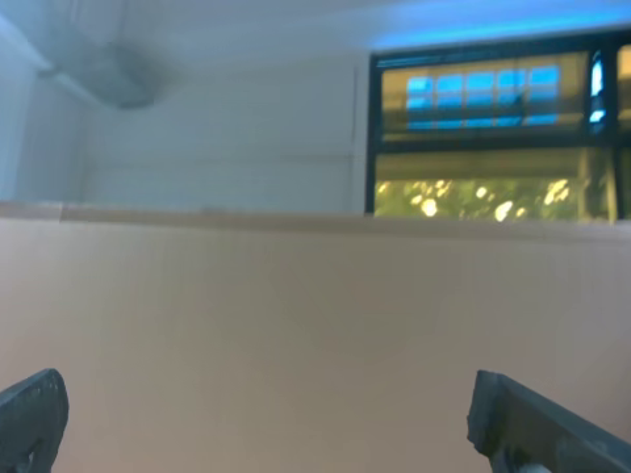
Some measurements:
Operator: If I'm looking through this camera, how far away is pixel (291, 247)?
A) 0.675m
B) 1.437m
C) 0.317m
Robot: A
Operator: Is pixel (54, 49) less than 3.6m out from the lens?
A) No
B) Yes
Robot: B
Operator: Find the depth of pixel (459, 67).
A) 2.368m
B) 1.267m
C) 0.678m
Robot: A
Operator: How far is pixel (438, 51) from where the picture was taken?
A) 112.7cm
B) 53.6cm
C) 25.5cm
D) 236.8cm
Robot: D
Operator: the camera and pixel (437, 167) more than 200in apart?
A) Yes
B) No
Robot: B
